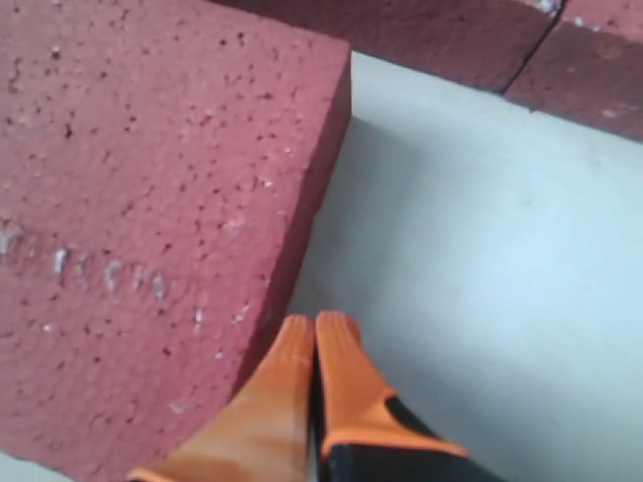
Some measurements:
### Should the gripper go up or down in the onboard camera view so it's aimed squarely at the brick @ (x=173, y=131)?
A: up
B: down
A

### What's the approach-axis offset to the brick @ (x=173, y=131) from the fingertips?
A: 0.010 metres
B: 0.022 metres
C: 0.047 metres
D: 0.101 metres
B

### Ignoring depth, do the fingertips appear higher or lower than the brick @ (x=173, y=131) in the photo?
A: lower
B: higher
A

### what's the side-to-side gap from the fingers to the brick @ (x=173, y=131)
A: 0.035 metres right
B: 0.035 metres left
B

